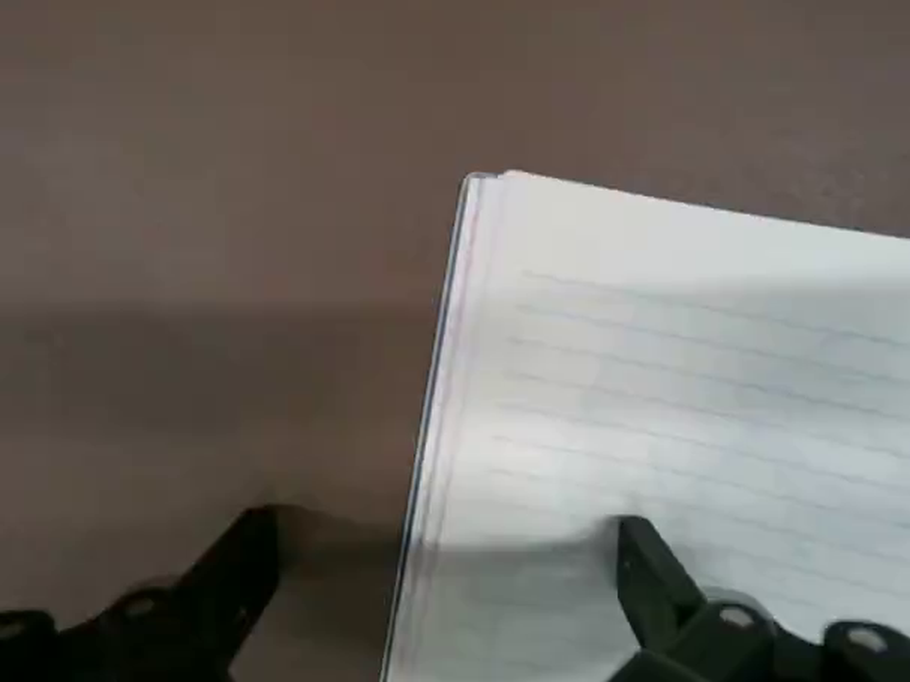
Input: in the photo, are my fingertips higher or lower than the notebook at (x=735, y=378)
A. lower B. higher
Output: A
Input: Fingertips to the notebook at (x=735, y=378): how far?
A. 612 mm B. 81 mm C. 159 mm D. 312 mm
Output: B
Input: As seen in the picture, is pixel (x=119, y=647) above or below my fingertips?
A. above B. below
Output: B
